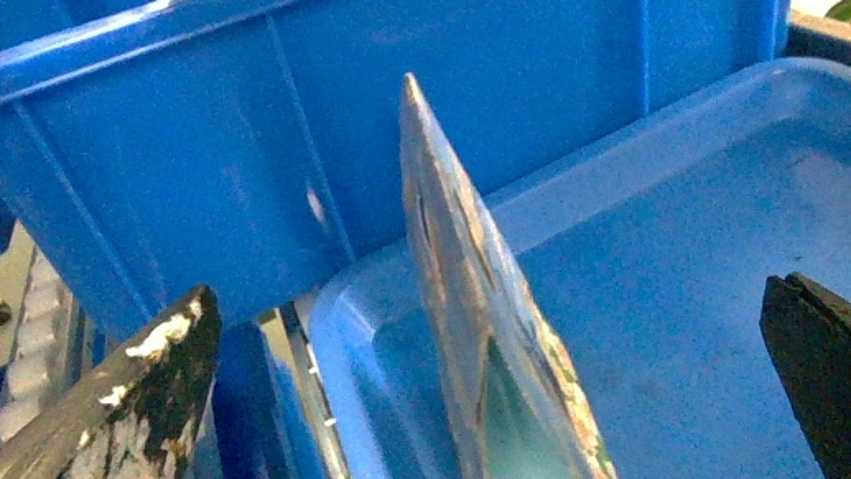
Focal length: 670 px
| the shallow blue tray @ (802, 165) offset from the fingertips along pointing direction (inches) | 9.1 |
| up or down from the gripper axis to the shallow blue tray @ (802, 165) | down |
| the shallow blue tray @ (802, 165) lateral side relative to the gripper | right |
